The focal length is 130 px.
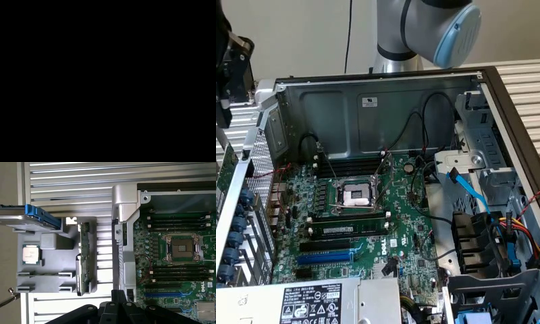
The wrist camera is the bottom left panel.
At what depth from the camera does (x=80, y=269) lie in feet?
0.924

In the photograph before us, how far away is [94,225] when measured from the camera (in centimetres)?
36.3

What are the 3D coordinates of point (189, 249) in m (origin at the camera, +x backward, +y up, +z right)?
(-0.338, -0.013, 0.210)

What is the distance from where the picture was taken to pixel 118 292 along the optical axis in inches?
5.52

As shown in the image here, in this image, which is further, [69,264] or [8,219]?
[69,264]

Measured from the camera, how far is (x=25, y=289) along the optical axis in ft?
1.111

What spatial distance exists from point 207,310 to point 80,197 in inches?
17.39

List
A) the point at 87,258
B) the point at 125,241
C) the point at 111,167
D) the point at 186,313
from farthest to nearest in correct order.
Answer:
1. the point at 111,167
2. the point at 186,313
3. the point at 87,258
4. the point at 125,241

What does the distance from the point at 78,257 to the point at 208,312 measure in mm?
345

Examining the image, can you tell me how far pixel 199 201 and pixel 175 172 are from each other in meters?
0.178

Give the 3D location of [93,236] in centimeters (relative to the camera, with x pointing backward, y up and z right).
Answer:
(-36.4, 2.3, -3.9)

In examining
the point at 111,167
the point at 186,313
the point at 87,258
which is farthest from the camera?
the point at 111,167

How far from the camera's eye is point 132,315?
0.089 meters

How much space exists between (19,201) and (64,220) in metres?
0.160

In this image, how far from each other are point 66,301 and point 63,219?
225 mm

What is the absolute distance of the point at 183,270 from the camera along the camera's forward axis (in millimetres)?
337

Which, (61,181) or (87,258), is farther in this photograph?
(61,181)

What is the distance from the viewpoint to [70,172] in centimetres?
37.6

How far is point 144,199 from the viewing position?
0.657ft

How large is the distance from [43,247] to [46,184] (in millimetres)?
246

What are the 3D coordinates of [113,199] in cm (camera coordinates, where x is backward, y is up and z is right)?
(-20.6, 6.9, 0.9)

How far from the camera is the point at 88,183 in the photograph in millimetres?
374
